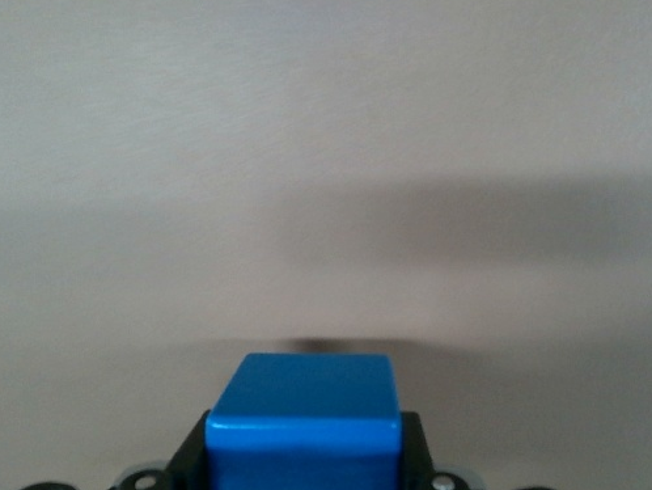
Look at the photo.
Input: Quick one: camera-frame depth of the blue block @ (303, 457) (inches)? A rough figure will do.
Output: Its depth is about 5 inches.
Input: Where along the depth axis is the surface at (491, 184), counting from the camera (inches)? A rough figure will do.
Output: The depth is 7 inches.
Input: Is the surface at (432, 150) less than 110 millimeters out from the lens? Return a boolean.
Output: false
